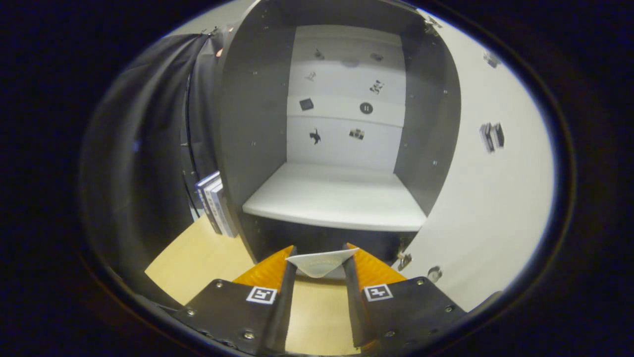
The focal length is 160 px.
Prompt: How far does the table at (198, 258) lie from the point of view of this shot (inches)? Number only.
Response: 15.5

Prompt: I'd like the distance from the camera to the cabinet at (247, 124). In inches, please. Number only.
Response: 9.8

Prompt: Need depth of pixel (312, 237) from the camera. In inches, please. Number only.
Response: 17.0

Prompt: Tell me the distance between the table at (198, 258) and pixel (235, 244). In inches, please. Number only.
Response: 6.6

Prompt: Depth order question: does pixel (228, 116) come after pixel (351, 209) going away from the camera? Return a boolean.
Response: False

